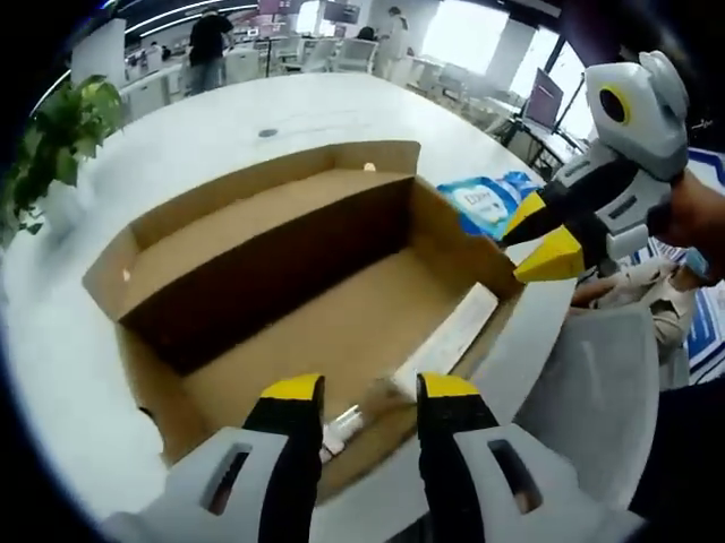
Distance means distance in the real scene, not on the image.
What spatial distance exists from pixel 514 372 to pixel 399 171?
26.6 cm

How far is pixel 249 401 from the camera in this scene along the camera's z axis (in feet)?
0.518

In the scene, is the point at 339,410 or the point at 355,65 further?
the point at 355,65

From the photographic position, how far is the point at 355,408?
0.527 feet

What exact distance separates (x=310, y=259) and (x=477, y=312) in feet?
0.490

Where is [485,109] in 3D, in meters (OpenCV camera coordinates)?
(1.157, -1.633, 1.823)

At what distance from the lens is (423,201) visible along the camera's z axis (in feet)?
0.762

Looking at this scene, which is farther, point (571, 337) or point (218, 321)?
point (571, 337)

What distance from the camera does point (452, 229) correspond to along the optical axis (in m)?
0.222

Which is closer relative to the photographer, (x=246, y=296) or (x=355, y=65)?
(x=246, y=296)

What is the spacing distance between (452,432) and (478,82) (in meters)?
4.729

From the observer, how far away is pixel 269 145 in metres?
0.359

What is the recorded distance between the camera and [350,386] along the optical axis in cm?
18.3

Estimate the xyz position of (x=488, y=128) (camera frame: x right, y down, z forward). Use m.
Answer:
(1.190, -1.436, 1.907)

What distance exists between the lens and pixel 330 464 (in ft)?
0.401

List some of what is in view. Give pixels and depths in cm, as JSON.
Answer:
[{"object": "brown cardboard shoe box", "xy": [261, 272], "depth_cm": 17.1}, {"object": "blue wipes pack", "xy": [488, 204], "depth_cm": 32.4}, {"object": "table", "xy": [228, 126], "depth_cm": 38.9}, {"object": "long white strip", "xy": [448, 339], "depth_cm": 16.3}]

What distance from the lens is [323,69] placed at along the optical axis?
1.842 metres

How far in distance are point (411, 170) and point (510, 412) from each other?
286 mm
